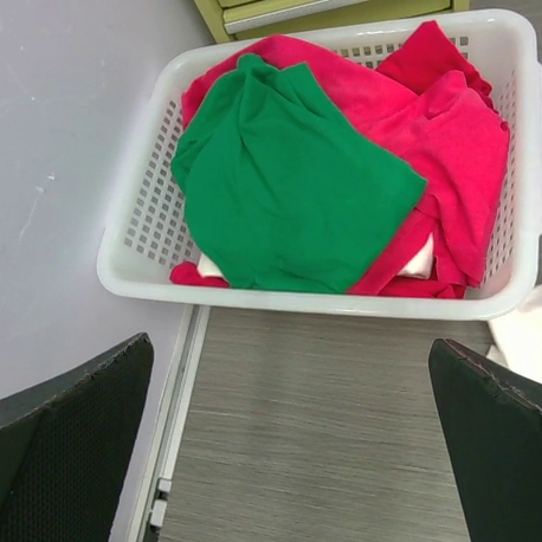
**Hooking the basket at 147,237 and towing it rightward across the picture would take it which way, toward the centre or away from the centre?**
toward the centre

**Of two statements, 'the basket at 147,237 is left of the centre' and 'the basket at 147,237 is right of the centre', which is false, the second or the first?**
the second

